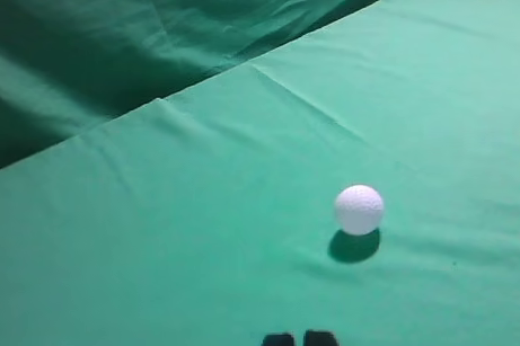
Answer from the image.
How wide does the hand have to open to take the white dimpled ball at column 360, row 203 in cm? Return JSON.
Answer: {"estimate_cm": 3.7}
